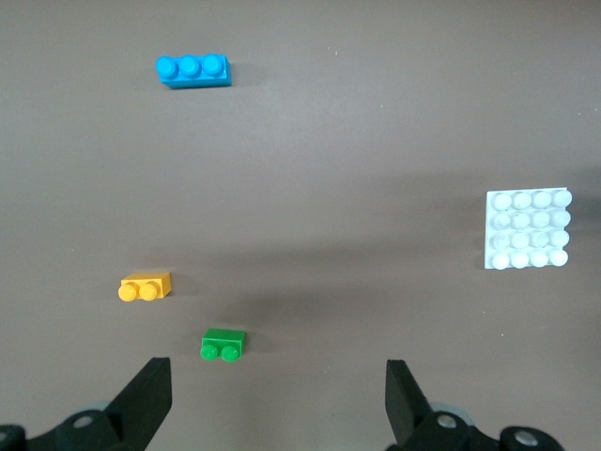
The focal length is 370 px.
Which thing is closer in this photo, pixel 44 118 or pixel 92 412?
pixel 92 412

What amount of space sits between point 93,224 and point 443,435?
610 millimetres

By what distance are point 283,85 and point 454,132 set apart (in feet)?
0.899

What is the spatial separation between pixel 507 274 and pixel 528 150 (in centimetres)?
20.3

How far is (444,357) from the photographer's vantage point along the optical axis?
62.3 cm

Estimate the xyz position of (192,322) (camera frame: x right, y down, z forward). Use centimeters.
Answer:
(-18.6, 15.6, 60.7)

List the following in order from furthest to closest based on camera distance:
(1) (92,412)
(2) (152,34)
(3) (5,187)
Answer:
(3) (5,187) > (2) (152,34) > (1) (92,412)

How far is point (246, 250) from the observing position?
587 mm

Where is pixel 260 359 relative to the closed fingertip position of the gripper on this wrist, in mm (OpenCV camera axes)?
(-63, 159, 455)

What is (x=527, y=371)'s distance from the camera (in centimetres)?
63.1

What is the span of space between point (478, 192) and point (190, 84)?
0.473m

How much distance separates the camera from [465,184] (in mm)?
576

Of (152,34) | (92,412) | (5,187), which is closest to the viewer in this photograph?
(92,412)

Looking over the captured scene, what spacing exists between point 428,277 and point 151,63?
1.791ft

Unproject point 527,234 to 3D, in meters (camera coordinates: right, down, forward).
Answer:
(0.356, 0.008, 0.575)

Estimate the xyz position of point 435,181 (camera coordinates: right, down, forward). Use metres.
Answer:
(0.208, -0.076, 0.574)

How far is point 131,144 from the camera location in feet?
1.828

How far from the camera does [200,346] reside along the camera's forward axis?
2.013 ft

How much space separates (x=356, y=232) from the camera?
58.5 centimetres

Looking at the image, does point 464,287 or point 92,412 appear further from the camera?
point 464,287

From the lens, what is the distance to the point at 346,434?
64.6 cm

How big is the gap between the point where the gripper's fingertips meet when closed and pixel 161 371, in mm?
52

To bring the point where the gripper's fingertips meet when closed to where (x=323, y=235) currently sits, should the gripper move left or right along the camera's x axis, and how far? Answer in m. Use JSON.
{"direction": "right", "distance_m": 0.043}

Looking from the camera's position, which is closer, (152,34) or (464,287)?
(152,34)

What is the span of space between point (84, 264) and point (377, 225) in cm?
47.9

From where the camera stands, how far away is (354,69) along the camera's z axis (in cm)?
54.3

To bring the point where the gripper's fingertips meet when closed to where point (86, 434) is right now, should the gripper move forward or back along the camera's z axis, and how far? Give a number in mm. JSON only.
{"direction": "back", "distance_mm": 67}
